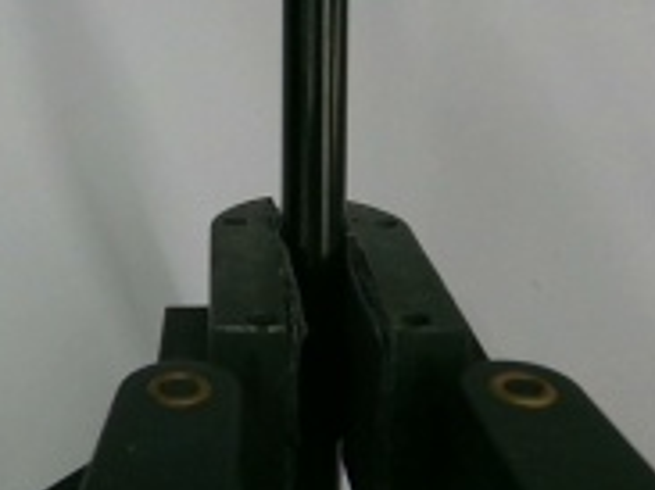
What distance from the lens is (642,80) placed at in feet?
0.680

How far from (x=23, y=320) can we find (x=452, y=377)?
9.8 cm

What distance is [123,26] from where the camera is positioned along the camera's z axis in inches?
6.43

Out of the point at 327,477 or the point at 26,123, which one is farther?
the point at 26,123

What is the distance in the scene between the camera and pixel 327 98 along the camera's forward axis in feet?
0.262

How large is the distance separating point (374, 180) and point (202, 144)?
0.039 meters

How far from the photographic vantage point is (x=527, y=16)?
0.201 m

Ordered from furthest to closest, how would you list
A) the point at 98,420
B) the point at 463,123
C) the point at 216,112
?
the point at 463,123 → the point at 216,112 → the point at 98,420

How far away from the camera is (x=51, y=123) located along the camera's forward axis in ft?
0.499

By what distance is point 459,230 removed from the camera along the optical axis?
17.7cm

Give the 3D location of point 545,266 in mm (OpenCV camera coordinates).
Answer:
(48, 5, 181)

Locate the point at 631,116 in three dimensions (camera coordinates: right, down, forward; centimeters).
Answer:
(7.5, -3.2, 20.3)

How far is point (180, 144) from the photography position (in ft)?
0.526

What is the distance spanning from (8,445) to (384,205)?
9.0 centimetres

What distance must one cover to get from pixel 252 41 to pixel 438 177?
0.170 ft

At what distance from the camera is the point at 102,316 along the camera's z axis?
0.476 feet

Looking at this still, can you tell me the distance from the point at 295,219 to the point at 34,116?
0.301 ft

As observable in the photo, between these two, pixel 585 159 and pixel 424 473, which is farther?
pixel 585 159

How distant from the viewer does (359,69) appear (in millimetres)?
180

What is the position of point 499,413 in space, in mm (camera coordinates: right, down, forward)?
(13, 13, 64)

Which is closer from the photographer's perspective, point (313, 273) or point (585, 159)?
point (313, 273)

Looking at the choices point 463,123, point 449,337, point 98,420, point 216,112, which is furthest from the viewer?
point 463,123

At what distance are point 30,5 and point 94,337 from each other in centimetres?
7.3
